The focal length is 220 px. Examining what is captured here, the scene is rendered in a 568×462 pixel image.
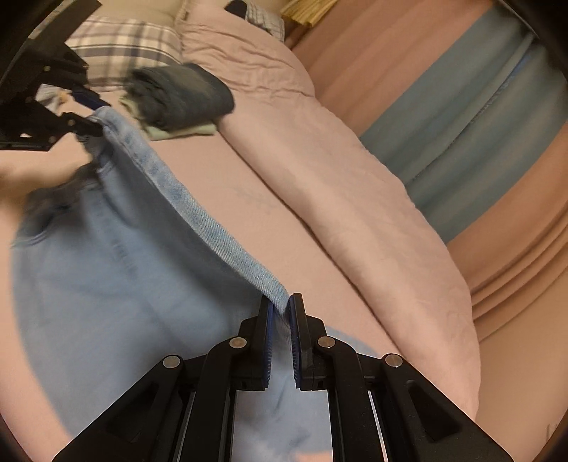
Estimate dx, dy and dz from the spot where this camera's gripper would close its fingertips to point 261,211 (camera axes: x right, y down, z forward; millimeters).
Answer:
(-40, -95, 263)

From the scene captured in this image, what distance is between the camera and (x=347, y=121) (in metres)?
1.126

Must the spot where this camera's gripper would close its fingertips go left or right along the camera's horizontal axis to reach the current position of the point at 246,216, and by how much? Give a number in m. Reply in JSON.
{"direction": "left", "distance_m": 0.062}

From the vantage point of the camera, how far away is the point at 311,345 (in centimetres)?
8.0

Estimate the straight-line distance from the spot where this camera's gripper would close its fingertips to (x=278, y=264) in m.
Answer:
0.210

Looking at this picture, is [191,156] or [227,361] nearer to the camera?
[227,361]

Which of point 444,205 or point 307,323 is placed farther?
point 444,205

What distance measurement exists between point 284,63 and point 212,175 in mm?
768

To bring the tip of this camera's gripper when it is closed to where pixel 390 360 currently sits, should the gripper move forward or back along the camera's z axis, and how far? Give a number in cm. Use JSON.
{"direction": "back", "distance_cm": 6.3}

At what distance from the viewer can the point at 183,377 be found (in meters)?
0.061

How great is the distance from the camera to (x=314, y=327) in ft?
0.306

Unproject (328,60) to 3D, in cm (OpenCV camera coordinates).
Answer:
(28.9, -117.0, 102.0)

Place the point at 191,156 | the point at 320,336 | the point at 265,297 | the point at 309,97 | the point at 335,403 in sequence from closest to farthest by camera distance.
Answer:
the point at 335,403
the point at 320,336
the point at 265,297
the point at 191,156
the point at 309,97

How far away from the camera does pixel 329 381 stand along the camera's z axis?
6.5cm

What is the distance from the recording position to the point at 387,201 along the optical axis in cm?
69.8

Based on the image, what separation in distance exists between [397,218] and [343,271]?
375 mm

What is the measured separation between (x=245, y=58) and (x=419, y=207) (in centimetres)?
114.0

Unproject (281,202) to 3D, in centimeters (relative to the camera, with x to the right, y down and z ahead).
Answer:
(-0.3, -8.4, 44.0)

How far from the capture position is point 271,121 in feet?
1.713

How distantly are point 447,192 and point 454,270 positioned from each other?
473 mm

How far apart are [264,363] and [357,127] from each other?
4.412ft

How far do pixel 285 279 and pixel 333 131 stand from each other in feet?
2.565

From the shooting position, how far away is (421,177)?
101.1 cm

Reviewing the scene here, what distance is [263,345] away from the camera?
7.9 centimetres

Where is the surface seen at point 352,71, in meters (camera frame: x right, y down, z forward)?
(0.424, -1.051, 0.983)

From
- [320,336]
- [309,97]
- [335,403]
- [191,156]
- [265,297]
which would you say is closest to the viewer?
[335,403]

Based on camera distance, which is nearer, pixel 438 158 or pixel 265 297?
pixel 265 297
